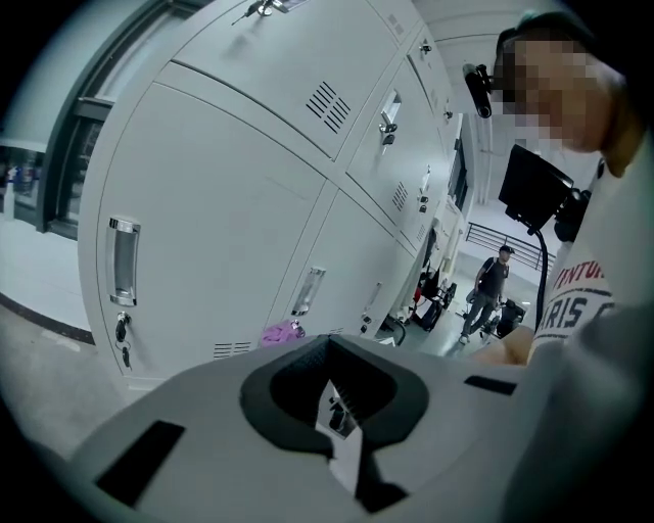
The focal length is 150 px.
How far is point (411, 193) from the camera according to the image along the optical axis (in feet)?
1.377

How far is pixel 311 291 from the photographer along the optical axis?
303 mm

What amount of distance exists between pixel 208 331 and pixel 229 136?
0.875ft

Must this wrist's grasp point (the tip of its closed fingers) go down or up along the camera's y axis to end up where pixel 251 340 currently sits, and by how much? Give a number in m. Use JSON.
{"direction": "down", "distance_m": 0.096}

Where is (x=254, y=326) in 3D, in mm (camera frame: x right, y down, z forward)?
(-128, 116, 246)

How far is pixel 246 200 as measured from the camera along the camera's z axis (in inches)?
6.67

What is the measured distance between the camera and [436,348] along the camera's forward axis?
1605 mm

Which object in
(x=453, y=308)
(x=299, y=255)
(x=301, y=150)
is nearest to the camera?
(x=301, y=150)

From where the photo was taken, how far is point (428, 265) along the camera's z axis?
1192 mm

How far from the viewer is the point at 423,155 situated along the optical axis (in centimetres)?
39.7

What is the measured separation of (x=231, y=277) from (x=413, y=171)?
1.702 ft

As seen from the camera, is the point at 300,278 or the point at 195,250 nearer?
the point at 195,250

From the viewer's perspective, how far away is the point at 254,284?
21.9 cm

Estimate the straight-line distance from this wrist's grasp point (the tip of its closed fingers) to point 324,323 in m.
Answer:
0.289

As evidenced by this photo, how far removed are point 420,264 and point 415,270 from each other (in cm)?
6.8

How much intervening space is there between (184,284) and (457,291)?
23.319 feet

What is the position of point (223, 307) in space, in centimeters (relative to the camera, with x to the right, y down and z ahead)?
(-15.4, 7.0, 19.7)

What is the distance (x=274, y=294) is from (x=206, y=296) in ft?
0.342

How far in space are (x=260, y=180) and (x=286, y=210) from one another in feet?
0.179

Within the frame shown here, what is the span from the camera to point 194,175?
0.398ft

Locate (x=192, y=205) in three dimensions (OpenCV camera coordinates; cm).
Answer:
(-14.8, -6.0, 13.2)

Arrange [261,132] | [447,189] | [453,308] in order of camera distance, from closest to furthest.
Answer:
1. [261,132]
2. [447,189]
3. [453,308]

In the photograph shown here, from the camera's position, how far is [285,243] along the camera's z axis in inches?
8.94

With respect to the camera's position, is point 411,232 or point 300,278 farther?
point 411,232

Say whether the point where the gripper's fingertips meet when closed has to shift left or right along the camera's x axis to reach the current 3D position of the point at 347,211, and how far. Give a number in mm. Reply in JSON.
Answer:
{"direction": "right", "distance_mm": 30}

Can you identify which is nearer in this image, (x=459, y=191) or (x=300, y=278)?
(x=300, y=278)

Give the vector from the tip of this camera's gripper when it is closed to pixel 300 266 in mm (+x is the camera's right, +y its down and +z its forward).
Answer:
(-54, -44, 152)
